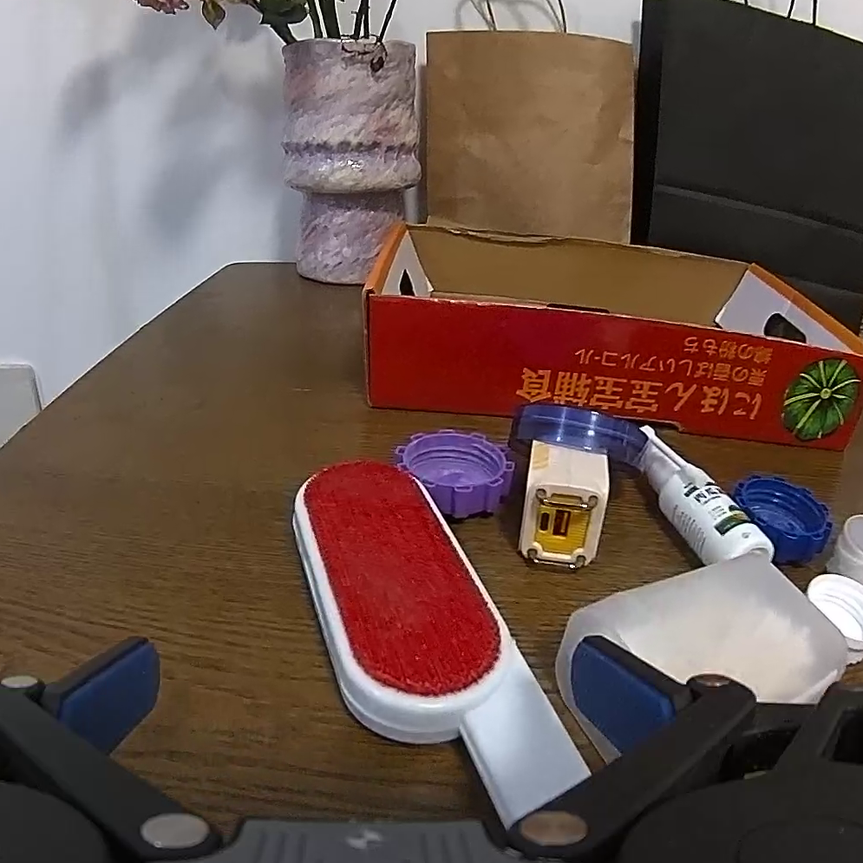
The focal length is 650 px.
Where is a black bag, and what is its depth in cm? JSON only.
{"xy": [762, 117], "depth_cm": 43.4}
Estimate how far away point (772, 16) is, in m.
0.382
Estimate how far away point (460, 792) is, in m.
0.173
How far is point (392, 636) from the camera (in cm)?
19.2
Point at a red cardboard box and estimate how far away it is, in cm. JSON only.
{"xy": [488, 324], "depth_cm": 33.3}
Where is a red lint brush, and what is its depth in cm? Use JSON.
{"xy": [430, 664], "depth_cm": 18.2}
